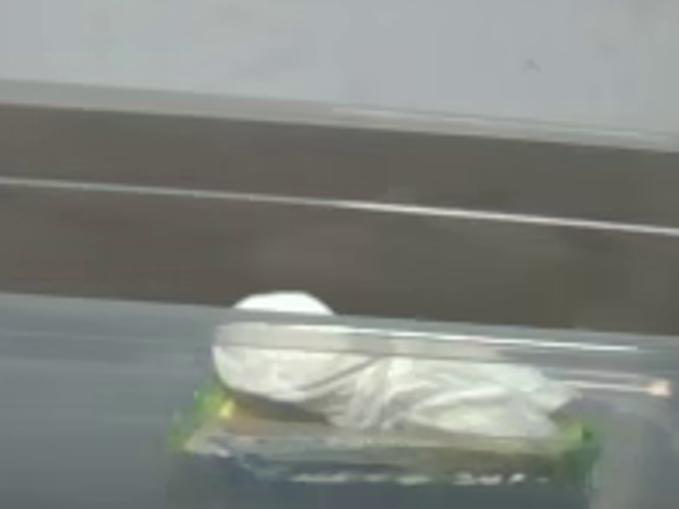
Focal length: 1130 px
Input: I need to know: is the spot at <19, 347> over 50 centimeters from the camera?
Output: No.
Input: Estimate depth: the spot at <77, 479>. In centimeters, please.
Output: 29.4 centimeters.
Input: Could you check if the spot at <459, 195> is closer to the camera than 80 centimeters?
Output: Yes.
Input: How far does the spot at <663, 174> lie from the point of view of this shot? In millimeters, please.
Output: 357 millimeters.
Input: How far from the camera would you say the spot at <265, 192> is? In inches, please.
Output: 15.1 inches.
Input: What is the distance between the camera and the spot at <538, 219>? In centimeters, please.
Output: 37.3 centimeters.
